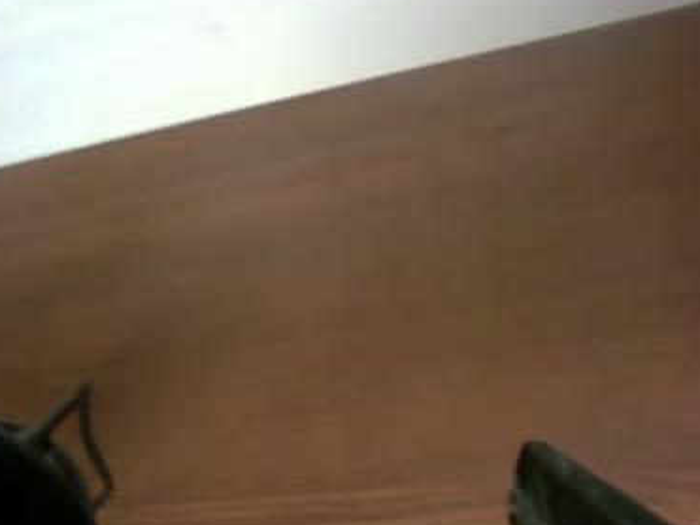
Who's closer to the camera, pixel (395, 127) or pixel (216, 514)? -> Pixel (216, 514).
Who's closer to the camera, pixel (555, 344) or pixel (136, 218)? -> Pixel (555, 344).
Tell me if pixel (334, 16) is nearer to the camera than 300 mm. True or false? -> False.
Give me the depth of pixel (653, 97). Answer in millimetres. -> 551 mm.
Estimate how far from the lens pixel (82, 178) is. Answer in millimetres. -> 607 mm.
